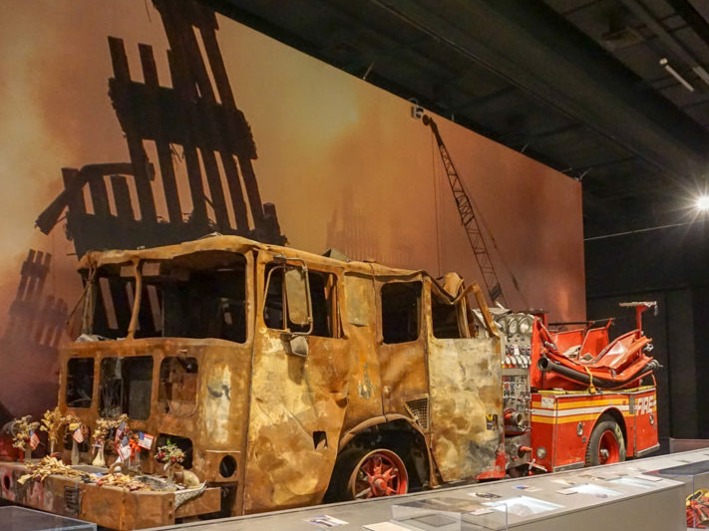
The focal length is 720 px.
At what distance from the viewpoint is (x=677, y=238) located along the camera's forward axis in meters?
14.7

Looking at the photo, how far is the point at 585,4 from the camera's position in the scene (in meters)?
8.17

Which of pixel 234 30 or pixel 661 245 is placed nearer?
pixel 234 30

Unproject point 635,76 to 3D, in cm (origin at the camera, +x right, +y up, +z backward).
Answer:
(398, 268, -1021)

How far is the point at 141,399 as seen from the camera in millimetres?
4847

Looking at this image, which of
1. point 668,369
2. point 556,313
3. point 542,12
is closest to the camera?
point 542,12

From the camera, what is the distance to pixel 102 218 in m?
5.85

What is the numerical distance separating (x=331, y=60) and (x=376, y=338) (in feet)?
15.1

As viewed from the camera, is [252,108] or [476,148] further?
[476,148]

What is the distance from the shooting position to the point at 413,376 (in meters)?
5.66

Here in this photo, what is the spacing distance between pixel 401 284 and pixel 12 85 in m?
3.39

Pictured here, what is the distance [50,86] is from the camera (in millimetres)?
5673

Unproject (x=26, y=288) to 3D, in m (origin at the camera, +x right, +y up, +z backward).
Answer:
(-2.44, -0.17, -5.38)

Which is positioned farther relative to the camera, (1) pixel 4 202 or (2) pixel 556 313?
(2) pixel 556 313

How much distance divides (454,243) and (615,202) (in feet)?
24.6

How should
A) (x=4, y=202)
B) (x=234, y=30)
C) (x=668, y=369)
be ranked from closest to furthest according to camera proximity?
(x=4, y=202) < (x=234, y=30) < (x=668, y=369)

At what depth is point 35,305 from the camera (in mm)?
5404

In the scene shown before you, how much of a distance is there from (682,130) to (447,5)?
6193 millimetres

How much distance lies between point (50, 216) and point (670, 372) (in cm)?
1303

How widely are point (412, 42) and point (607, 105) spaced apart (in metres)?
2.94

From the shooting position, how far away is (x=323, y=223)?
748 centimetres

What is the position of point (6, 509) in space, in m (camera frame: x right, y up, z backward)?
(-1.31, -0.92, -2.72)

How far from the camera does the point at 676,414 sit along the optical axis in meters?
14.6
